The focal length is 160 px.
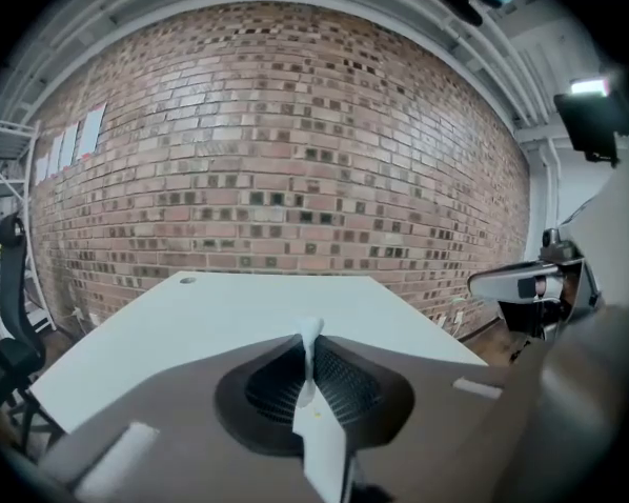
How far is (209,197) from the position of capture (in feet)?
1.639

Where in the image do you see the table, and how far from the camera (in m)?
(234, 310), 0.338 m

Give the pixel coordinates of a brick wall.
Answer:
[285,146]

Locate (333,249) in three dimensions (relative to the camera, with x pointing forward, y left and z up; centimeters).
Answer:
(63.8, -7.9, 0.7)

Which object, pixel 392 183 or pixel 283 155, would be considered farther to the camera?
pixel 392 183

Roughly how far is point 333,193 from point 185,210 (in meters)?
0.572

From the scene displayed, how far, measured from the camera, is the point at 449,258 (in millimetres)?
807

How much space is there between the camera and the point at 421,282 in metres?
0.785

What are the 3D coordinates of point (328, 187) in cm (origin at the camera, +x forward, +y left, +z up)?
(58.6, -5.5, 24.4)

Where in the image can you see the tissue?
[310, 333]

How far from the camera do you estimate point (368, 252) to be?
0.675 meters

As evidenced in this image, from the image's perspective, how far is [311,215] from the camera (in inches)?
23.35

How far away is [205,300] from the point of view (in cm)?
35.8

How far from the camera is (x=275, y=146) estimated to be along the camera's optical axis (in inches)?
20.22

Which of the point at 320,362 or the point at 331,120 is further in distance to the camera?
the point at 331,120

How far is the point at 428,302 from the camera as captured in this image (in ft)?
2.744

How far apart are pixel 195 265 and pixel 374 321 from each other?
0.654 metres

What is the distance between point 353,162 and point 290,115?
308 mm

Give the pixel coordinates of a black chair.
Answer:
(18,353)

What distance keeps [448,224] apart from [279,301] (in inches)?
38.38
